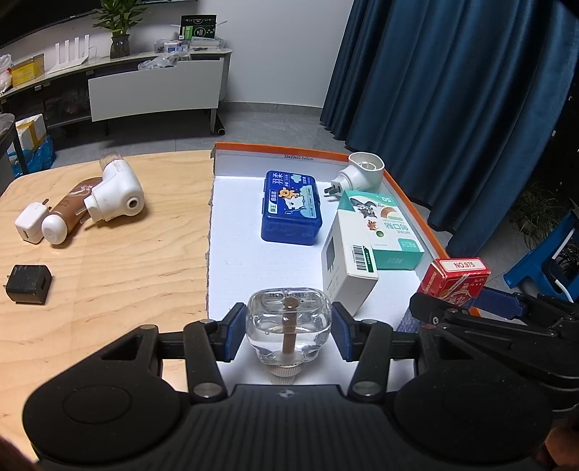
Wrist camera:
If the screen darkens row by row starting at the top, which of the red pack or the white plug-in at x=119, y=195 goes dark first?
The white plug-in
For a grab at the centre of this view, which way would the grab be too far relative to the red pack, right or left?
Left
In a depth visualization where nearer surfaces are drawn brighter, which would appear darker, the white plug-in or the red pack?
The white plug-in
